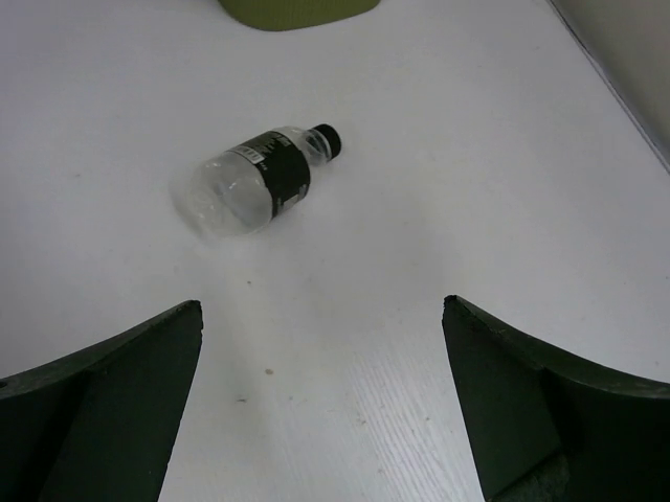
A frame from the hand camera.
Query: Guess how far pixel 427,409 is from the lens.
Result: Its depth is about 31.4 cm.
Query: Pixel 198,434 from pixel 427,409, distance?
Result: It comes to 16.7 cm.
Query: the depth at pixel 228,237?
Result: 33.4 cm.
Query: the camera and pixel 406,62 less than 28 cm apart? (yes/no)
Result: no
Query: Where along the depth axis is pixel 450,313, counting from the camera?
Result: The camera is 14.0 cm from pixel 450,313.
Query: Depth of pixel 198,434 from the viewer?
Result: Its depth is about 28.0 cm.
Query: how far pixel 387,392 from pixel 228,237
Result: Best guess: 17.4 cm.
